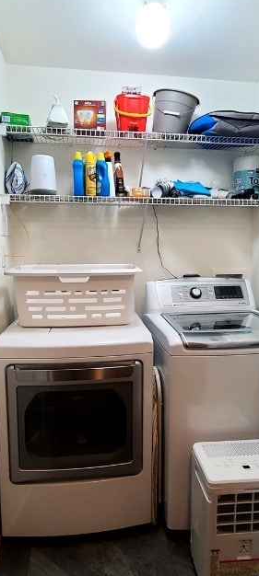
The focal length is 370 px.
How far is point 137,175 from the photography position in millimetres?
2282

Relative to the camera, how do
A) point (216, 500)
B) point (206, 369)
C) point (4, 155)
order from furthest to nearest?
point (4, 155) → point (206, 369) → point (216, 500)

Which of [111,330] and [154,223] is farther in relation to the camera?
[154,223]

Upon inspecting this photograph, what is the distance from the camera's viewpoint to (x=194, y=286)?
217cm

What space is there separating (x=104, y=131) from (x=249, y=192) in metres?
0.87

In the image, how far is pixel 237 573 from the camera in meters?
1.32

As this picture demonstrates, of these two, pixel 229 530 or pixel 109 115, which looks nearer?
pixel 229 530

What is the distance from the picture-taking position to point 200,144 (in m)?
2.12

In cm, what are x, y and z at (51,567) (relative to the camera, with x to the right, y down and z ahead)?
(-33, 117, 151)

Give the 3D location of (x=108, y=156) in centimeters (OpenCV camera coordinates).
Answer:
(-12, -73, 207)

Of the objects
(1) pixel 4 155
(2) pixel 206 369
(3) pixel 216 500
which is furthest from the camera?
(1) pixel 4 155

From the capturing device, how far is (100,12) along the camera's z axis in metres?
1.64

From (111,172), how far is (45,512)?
1.70 metres

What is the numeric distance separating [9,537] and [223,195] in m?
2.02

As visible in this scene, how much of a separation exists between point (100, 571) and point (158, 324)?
108 centimetres

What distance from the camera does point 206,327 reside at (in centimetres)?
181

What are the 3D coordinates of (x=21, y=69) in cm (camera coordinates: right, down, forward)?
(-61, -124, 212)

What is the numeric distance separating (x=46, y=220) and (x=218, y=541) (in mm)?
1810

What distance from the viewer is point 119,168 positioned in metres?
2.07

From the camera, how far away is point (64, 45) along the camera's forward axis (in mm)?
1921

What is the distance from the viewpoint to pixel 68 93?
2.16 metres

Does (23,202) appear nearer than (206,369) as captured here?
No

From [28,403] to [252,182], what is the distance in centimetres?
171
